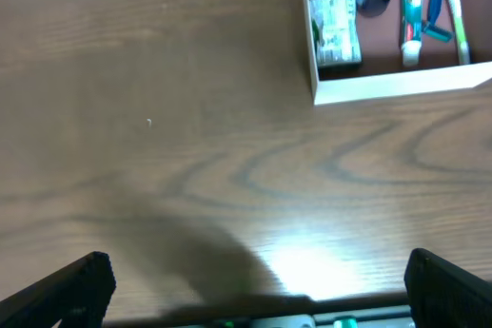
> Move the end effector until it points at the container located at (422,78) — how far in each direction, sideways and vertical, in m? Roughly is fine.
Correction is 0.17 meters right and 0.01 meters up.
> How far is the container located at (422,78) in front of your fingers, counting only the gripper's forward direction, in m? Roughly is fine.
Looks like 0.24 meters.
